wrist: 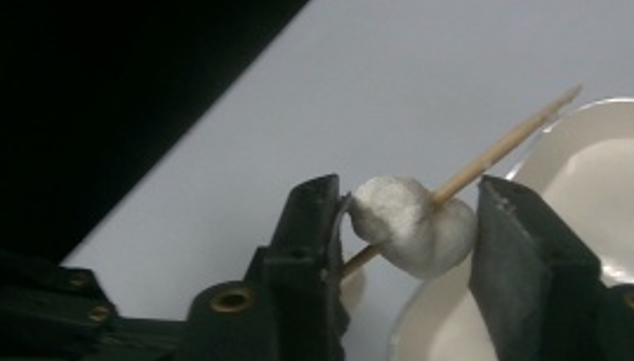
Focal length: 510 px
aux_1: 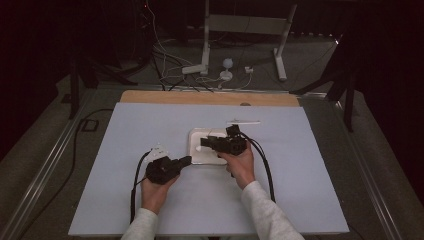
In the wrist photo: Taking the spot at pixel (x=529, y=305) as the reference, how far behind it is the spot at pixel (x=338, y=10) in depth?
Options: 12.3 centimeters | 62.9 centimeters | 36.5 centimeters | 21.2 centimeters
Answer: 36.5 centimeters
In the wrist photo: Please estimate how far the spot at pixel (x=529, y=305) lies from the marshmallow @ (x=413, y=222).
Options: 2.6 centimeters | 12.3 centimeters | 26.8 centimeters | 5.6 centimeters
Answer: 2.6 centimeters
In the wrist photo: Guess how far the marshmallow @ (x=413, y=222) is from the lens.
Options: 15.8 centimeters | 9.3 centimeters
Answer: 9.3 centimeters
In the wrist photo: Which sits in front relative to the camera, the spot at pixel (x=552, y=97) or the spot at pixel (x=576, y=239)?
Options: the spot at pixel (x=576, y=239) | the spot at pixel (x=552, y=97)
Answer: the spot at pixel (x=576, y=239)
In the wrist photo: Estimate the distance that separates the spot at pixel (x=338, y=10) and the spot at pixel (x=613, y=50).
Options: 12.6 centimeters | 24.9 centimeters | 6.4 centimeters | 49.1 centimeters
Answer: 24.9 centimeters
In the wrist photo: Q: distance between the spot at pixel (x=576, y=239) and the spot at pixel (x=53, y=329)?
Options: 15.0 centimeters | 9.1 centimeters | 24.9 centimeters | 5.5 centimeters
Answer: 15.0 centimeters
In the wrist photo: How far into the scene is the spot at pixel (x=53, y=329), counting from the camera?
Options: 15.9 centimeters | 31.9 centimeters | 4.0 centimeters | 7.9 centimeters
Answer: 15.9 centimeters
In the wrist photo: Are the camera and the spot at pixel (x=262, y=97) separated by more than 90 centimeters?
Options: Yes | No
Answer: No
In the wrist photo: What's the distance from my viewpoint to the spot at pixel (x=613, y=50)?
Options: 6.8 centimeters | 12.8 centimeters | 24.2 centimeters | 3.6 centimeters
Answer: 24.2 centimeters
